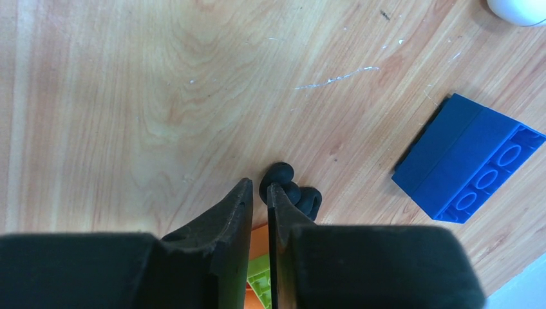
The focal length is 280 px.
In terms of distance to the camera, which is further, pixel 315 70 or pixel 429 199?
pixel 429 199

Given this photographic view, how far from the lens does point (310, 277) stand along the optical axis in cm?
3.0

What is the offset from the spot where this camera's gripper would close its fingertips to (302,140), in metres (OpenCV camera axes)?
(0.024, -0.025, 0.001)

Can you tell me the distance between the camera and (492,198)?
25.4 cm

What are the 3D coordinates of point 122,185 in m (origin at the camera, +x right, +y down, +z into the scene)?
(-0.071, 0.015, 0.132)

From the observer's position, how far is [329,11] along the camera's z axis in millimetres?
116

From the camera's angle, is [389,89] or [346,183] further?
[346,183]

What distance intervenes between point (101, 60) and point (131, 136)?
0.033 metres

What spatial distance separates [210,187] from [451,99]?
146 mm

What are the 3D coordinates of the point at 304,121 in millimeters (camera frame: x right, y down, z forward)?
(18, -16, 143)

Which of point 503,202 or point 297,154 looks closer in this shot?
point 297,154

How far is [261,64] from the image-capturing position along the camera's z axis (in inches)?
4.72

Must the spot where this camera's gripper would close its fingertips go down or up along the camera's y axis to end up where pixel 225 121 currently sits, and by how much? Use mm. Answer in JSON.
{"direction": "up", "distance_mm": 33}

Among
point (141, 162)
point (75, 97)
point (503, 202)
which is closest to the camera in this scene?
point (75, 97)

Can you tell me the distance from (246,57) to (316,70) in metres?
0.034

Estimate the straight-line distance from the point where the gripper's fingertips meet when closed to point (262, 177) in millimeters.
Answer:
8

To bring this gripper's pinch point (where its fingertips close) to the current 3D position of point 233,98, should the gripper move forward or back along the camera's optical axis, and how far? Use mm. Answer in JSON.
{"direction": "back", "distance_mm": 24}

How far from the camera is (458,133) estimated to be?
151 millimetres

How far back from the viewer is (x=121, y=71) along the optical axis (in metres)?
0.105

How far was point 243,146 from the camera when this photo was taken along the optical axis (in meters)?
0.141

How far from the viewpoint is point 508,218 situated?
289mm

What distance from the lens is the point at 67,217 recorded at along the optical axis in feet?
0.437

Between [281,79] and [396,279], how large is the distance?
108mm

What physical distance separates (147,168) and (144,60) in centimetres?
5.2

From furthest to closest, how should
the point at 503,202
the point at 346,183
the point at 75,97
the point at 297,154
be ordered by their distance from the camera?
the point at 503,202 > the point at 346,183 > the point at 297,154 > the point at 75,97

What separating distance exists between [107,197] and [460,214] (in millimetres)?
196

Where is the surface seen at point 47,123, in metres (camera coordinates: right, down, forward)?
(-0.087, -0.011, 0.108)
